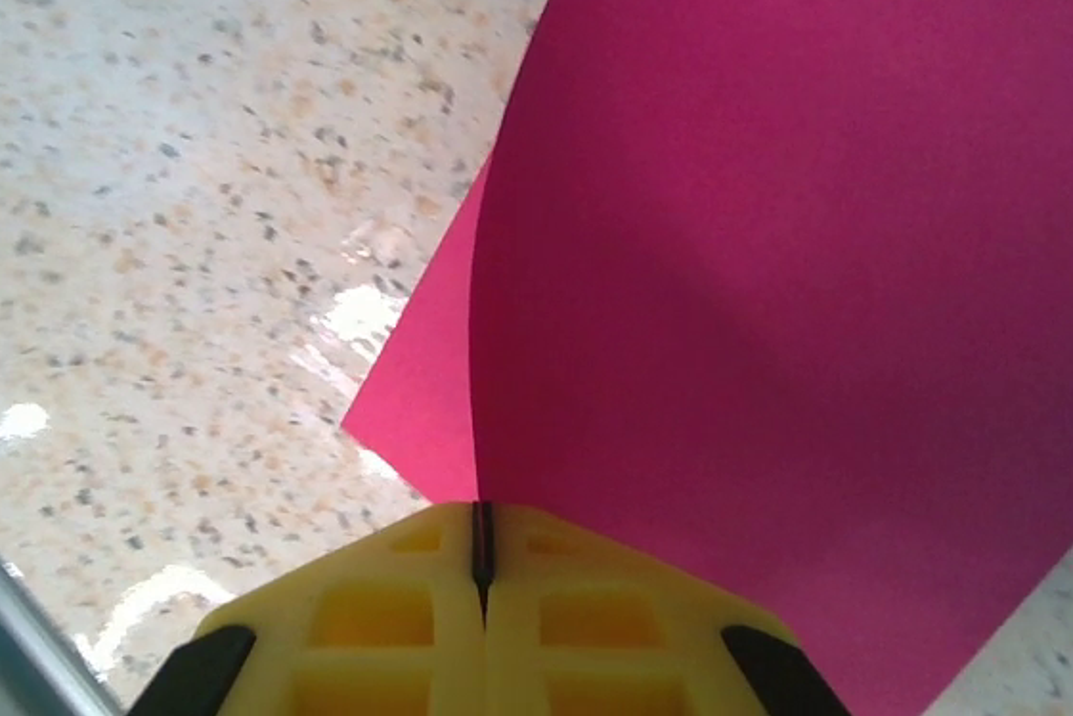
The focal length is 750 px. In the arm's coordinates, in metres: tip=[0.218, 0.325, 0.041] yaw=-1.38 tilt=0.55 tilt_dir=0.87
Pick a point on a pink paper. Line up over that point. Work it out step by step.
Pink paper: at (767, 320)
Spot straight below the gripper: (554, 470)
Offset right in the image ≈ 0.031 m
Offset up in the image ≈ 0.026 m
Image right, in the arm's axes = (cos(yaw), sin(yaw)) = (cos(-1.38), sin(-1.38)) = (0.190, -0.982)
Image up, in the arm's axes = (-sin(yaw), cos(yaw)) = (0.982, 0.190)
Move = offset right × image right + offset up × image up = 0.031 × (0.190, -0.982) + 0.026 × (0.982, 0.190) = (0.031, -0.026) m
New position = tip + move = (0.218, 0.325) + (0.031, -0.026) = (0.249, 0.299) m
Length of the move = √(0.031² + (-0.026)²) = 0.040 m
Lined up before the move (within 0.02 m)? 0.040 ≥ 0.02, so no
